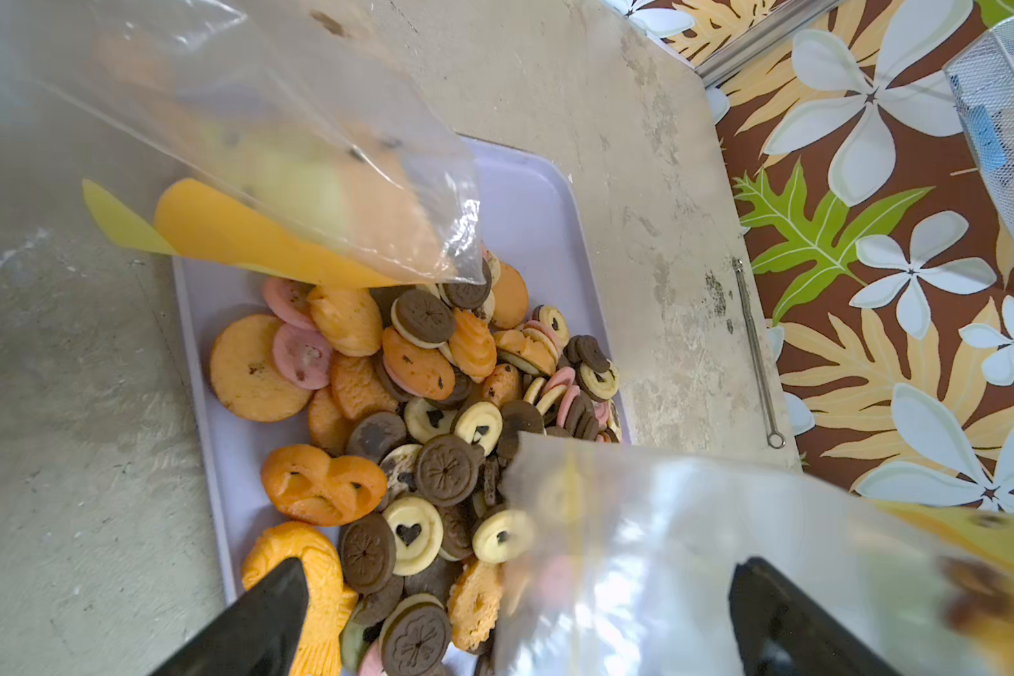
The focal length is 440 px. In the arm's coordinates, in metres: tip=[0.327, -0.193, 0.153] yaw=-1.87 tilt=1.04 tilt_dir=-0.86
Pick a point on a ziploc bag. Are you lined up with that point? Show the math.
Ziploc bag: pixel (239, 73)
Where the gripper would land if it went straight down: (329, 550)
Error right in the image ≈ -0.070 m
Error up in the image ≈ 0.111 m
Image right, in the arm's axes = (cos(yaw), sin(yaw)) = (cos(-1.87), sin(-1.87)) = (-0.295, -0.956)
Image up, in the arm's axes = (-sin(yaw), cos(yaw)) = (0.956, -0.295)
Move = error right × image right + error up × image up = -0.070 × (-0.295, -0.956) + 0.111 × (0.956, -0.295) = (0.127, 0.034) m
New position = tip + move = (0.327, -0.193) + (0.127, 0.034) = (0.454, -0.159) m
Length of the move = √(0.127² + 0.034²) = 0.131 m
Lined up (within 0.02 m)? 0.131 ≥ 0.02, so no
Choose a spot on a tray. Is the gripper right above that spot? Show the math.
Tray: pixel (528, 212)
Where the gripper would land if it went straight down: (329, 550)
Error right in the image ≈ 0.120 m
Error up in the image ≈ 0.214 m
Image right, in the arm's axes = (cos(yaw), sin(yaw)) = (cos(-1.87), sin(-1.87)) = (-0.295, -0.956)
Image up, in the arm's axes = (-sin(yaw), cos(yaw)) = (0.956, -0.295)
Move = error right × image right + error up × image up = 0.120 × (-0.295, -0.956) + 0.214 × (0.956, -0.295) = (0.169, -0.178) m
New position = tip + move = (0.327, -0.193) + (0.169, -0.178) = (0.496, -0.371) m
Length of the move = √(0.169² + (-0.178)²) = 0.245 m
Lined up (within 0.02 m)? 0.245 ≥ 0.02, so no
